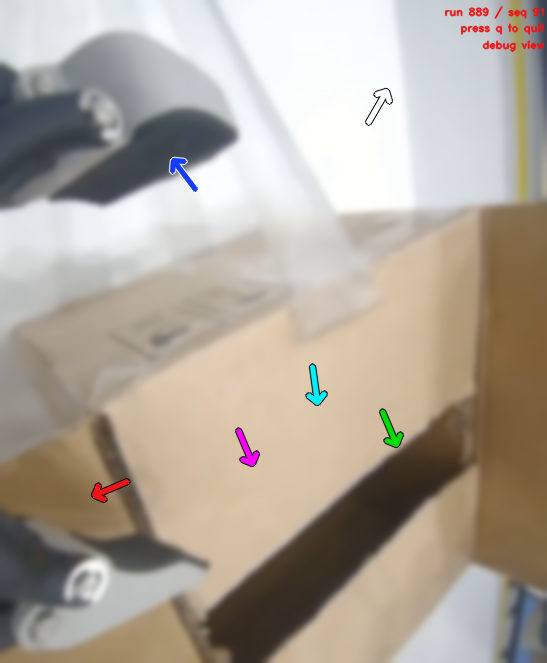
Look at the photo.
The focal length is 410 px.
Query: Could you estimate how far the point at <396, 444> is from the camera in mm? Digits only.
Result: 225
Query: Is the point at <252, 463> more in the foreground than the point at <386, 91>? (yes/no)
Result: yes
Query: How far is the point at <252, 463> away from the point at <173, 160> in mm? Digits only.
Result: 115
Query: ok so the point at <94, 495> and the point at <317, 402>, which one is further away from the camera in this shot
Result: point at <317, 402>
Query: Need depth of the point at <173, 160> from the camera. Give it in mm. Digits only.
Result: 102
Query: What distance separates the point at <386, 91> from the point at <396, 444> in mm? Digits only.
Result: 348
